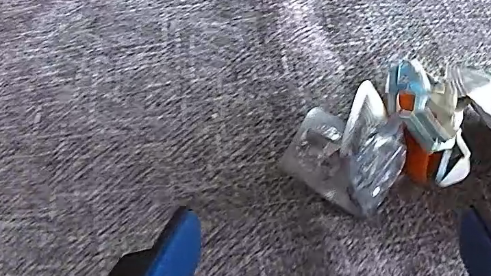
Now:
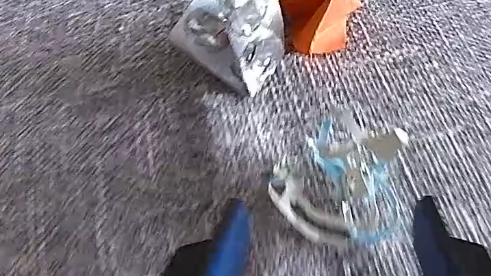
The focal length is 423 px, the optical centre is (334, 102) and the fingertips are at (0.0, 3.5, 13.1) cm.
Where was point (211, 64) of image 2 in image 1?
[327, 190]
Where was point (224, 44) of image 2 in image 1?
[340, 168]
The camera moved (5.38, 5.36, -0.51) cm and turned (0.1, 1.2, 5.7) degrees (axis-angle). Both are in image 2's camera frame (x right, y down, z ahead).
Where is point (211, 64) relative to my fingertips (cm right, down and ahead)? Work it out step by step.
Match in image 1: (327, 190)
Lens distortion: small
Corrected for the turn = (327, 190) rotated by (-0.1, -1.2, -5.7) degrees = (327, 192)
Disparity in y = 192 − 64 = 128 px
Pixels from centre = 192 − 102 = 90 px
Depth = (focal length × move down − pixels from centre × move ahead) / disparity = (423 × 5.36 − 90 × (-0.51)) / 128 = (2267.28 − (-45.9)) / 128 = 2313.18 / 128 = 18.1 cm
Right of the camera ≈ -5.4 cm
Down from the camera ≈ -1.7 cm
From the fingertips = (right, down, depth) − fingertips = (-5.4, -1.7, 18.1) − (0.0, 3.5, 13.1) = (-5.4, -5.2, 5.0) cm
Between the fingers? no
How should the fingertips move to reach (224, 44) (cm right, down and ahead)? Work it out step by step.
Match in image 1: (340, 168)
Lens distortion: small
Corrected for the turn = (340, 168) rotated by (-0.1, -1.2, -5.7) degrees = (338, 168)
Disparity in y = 168 − 44 = 124 px
Pixels from centre = 168 − 102 = 66 px
Depth = (focal length × move down − pixels from centre × move ahead) / disparity = (423 × 5.36 − 66 × (-0.51)) / 124 = (2267.28 − (-33.66)) / 124 = 2300.94 / 124 = 18.6 cm
Right of the camera = (x − centre x) × depth / focal length = (224 − 334) × 18.6 / 423 = -4.8 cm
Down from the camera = (y − centre y) × depth / focal length = (44 − 102) × 18.6 / 423 = -2.6 cm
From the fingertips = (right, down, depth) − fingertips = (-4.8, -2.6, 18.6) − (0.0, 3.5, 13.1) = (-4.8, -6.1, 5.5) cm
Between the fingers? no
